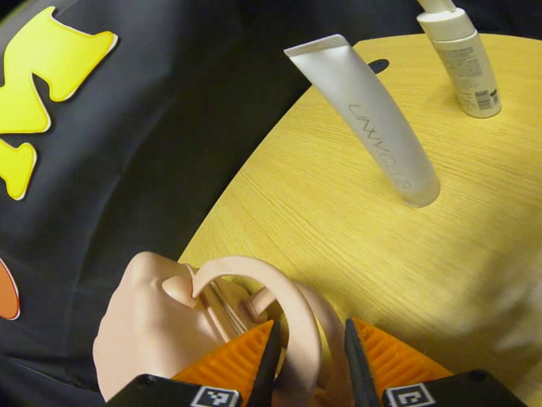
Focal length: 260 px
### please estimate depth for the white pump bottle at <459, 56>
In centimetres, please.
About 11.8 cm

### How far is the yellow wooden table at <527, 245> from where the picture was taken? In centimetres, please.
About 10.1 cm

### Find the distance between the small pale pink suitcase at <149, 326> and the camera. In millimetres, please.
About 131 mm

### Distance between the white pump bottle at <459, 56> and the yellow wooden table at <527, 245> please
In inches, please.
About 6.4 in

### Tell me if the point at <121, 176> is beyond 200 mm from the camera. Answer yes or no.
Yes

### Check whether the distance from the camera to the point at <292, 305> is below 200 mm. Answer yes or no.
Yes

